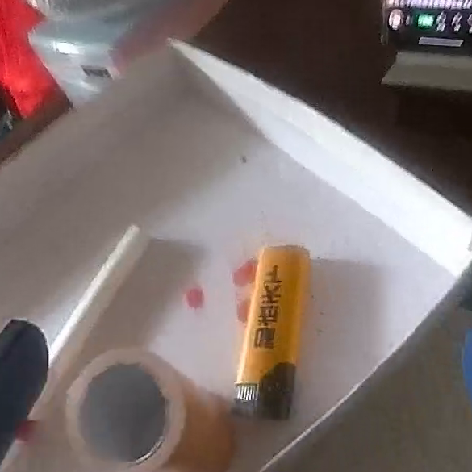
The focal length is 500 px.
If the tape shifted slightly left in the frame, would the horizontal distance between the tape and the lighter shrink?
A) yes
B) no
B

If the robot exchanged the positions of the lighter and the tape, would the tape appear on the left or right of the lighter?
A) left
B) right
B

Were the photo printed and hung upside down on a wall, which of the tape or the lighter would be seen nearer the ceiling?
A) the lighter
B) the tape
B

